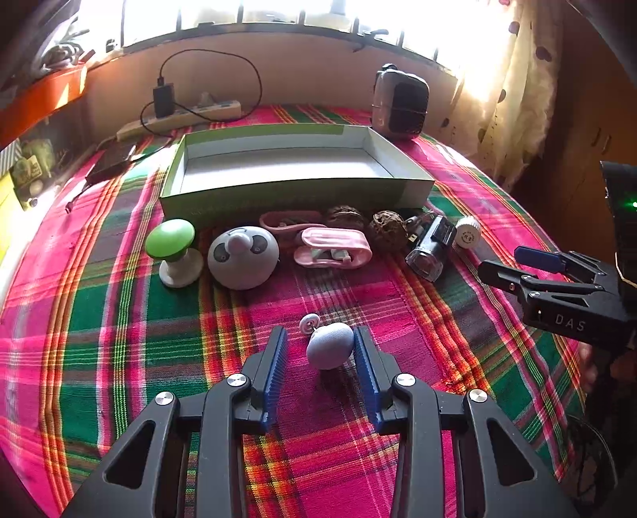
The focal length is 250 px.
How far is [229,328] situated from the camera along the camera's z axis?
128mm

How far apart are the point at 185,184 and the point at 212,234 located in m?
0.09

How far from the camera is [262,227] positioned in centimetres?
15.9

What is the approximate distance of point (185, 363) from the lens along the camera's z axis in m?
0.11

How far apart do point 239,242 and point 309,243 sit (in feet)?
0.14

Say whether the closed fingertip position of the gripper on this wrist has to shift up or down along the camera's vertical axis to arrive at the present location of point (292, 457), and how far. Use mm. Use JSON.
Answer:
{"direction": "down", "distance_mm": 51}

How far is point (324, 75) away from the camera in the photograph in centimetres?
45.6

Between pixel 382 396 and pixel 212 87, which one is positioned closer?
pixel 382 396

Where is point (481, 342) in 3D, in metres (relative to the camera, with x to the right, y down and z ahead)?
(0.115, 0.050, 0.140)

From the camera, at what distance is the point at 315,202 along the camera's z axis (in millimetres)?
188

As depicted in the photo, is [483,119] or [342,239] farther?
[483,119]

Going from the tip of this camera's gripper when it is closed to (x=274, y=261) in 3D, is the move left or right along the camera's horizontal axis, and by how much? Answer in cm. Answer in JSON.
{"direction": "left", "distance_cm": 2.6}

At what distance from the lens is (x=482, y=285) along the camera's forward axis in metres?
0.17

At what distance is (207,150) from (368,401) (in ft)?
0.97

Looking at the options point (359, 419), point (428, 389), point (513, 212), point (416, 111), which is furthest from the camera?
point (416, 111)

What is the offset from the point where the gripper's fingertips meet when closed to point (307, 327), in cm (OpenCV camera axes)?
(-0.6, -0.4, 0.0)

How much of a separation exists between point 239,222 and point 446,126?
82.8 centimetres

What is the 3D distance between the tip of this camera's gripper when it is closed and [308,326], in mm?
7

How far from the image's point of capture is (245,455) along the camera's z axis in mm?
86

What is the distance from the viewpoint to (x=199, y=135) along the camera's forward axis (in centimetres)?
22.9

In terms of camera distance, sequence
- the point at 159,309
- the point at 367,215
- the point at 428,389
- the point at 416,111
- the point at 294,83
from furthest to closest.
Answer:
the point at 294,83, the point at 416,111, the point at 367,215, the point at 159,309, the point at 428,389

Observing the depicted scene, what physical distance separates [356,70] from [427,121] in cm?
31.0

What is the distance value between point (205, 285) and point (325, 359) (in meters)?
0.09

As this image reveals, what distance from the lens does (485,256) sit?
20.3 centimetres

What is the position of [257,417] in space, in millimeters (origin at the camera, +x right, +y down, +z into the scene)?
(-19, 45, 64)

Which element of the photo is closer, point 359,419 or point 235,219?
point 359,419

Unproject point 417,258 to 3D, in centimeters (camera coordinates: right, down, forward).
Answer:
(7.1, -0.9, 16.6)
